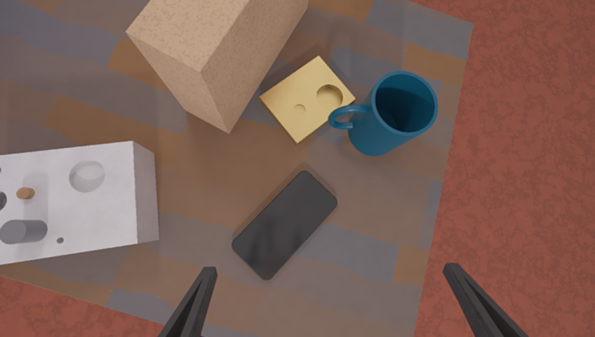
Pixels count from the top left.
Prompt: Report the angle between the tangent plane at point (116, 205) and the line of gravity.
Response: 90°.

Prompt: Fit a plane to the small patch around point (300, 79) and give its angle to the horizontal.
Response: 0°.

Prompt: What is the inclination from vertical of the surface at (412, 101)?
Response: 0°.

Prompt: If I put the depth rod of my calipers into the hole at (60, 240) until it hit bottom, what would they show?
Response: 0.2 inches.

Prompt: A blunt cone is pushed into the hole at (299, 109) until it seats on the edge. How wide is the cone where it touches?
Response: 0.7 inches.

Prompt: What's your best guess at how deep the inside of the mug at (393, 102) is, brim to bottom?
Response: 3.7 inches.

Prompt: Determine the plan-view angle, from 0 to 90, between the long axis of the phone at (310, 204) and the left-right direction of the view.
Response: 46°.

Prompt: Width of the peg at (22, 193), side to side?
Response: 0.5 inches.

